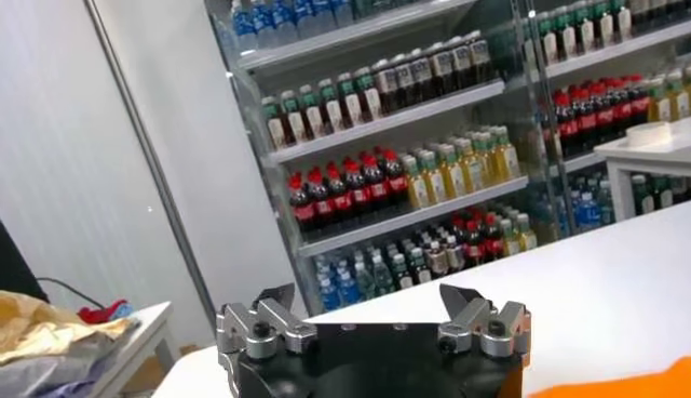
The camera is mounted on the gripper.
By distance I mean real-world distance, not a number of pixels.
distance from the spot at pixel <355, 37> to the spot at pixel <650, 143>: 3 feet
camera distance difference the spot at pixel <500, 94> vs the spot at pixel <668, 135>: 1 foot
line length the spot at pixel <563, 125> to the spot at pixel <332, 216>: 3 feet
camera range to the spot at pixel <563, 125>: 4 feet
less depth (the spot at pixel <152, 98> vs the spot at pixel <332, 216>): the spot at pixel <332, 216>
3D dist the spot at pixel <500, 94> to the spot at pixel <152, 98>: 5 feet
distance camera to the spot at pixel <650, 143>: 3 feet
